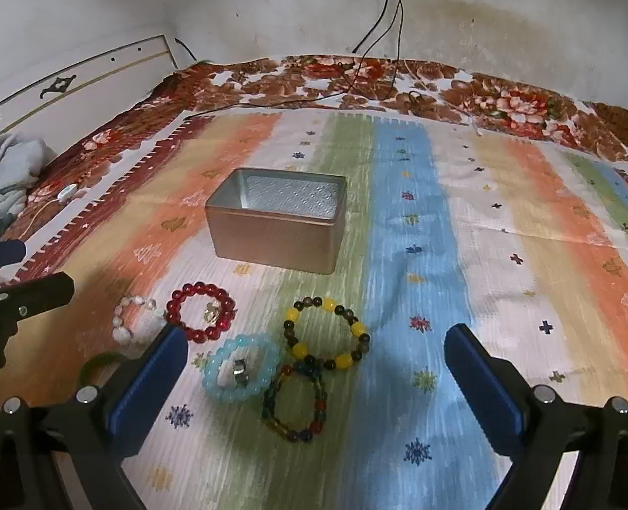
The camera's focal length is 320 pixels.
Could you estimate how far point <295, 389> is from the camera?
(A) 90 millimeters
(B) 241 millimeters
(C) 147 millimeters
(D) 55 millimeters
B

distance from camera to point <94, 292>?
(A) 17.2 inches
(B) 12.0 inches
B

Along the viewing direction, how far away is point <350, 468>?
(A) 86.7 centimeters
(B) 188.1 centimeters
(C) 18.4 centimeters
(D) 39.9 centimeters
C

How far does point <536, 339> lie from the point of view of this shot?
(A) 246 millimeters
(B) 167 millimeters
A

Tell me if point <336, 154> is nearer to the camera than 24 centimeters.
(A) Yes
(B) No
B

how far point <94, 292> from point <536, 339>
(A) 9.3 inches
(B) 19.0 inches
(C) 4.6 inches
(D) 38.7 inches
B

